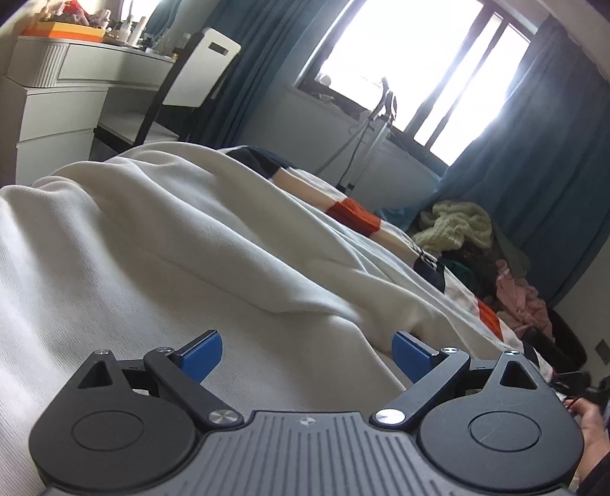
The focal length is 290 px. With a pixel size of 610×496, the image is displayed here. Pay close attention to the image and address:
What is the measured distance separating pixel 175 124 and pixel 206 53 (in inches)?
23.72

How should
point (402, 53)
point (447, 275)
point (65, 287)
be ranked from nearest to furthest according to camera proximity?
point (65, 287), point (447, 275), point (402, 53)

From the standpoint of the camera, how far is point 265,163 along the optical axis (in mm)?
528

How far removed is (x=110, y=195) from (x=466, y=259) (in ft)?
4.827

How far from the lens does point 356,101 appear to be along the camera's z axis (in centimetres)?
165.5

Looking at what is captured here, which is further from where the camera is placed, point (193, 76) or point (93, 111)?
point (193, 76)

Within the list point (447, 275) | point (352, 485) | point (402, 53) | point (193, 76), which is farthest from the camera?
point (402, 53)

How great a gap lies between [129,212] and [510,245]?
1874mm

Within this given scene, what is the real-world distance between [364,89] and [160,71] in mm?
1302

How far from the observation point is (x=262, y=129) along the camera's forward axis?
171.6cm

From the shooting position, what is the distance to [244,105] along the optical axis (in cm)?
158.4

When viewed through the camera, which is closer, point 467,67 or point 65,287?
point 65,287

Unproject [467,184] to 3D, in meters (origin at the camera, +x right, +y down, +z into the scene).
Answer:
(0.991, -0.521, 1.504)

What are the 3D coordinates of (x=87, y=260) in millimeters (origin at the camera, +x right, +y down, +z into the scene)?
(-159, -7, 163)

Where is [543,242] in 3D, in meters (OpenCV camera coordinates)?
(1.713, -0.198, 1.534)

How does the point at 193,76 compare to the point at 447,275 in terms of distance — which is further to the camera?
the point at 193,76

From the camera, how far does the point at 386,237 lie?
1.845ft

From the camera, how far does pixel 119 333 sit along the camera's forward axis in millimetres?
155

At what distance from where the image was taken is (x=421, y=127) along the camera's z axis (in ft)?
5.416

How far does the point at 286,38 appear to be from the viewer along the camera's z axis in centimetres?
137.1

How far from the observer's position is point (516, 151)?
1349mm

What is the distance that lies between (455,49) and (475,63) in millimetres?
174

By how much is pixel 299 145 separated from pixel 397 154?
0.622 m
